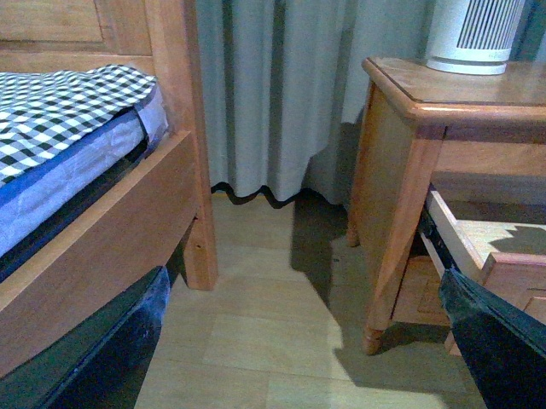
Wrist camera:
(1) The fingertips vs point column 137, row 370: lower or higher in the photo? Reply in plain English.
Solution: In the photo, the fingertips appear higher than point column 137, row 370.
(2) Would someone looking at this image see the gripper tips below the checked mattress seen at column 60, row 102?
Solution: Yes.
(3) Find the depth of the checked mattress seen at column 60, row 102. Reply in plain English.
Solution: The distance from the camera to the checked mattress seen at column 60, row 102 comes out to 14.4 in.
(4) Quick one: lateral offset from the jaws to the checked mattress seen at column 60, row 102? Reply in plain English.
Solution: The lateral move that lines the hand up with the checked mattress seen at column 60, row 102 is 9.4 in to the left.
